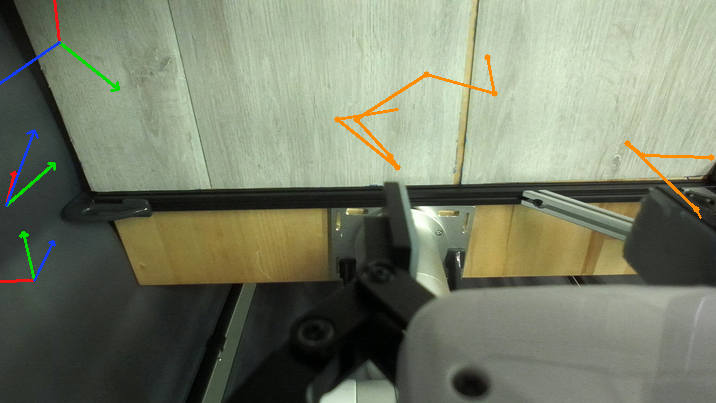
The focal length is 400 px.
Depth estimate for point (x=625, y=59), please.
426 mm
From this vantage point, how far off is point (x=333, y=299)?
105 mm
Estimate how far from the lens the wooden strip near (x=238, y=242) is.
553 mm
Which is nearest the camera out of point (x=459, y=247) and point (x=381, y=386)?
point (x=381, y=386)
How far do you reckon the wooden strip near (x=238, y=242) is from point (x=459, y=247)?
303 mm
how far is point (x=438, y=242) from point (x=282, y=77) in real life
272 mm
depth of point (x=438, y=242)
506 mm
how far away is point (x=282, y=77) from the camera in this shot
441 mm
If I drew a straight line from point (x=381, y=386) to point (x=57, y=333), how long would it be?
373 mm
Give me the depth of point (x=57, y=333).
446 mm
